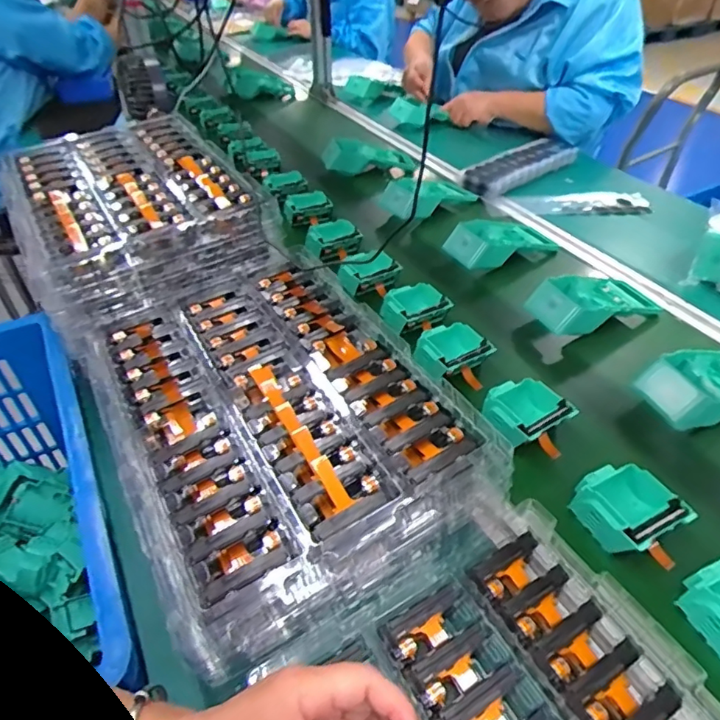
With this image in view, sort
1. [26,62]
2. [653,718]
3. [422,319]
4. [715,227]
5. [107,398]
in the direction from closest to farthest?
1. [653,718]
2. [107,398]
3. [422,319]
4. [715,227]
5. [26,62]

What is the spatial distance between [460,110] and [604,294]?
728 millimetres

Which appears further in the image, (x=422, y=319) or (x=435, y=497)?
(x=422, y=319)

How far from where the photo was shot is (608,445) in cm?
58.0

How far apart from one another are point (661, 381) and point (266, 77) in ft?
4.392

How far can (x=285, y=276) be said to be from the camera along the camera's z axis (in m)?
0.616

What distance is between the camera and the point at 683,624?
0.441m

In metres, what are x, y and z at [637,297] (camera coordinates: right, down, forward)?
(0.397, -0.089, 0.749)

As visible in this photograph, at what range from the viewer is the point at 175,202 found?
630 mm

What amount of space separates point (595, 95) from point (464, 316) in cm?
76.2

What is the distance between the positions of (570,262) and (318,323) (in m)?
0.535

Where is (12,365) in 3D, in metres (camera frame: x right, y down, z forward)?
(-0.440, 0.007, 0.661)

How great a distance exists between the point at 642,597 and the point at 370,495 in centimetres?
27.4

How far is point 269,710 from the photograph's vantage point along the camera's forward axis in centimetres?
27.4

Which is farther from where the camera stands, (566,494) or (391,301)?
(391,301)

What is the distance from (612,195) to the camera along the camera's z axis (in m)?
0.990

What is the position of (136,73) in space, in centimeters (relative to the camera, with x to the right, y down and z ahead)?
(-36.0, -46.2, 84.2)

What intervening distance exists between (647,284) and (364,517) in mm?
609

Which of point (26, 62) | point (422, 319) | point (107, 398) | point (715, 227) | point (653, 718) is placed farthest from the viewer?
point (26, 62)

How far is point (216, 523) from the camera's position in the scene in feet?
1.296

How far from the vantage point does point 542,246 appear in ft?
2.746

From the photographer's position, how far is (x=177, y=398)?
48.1 cm
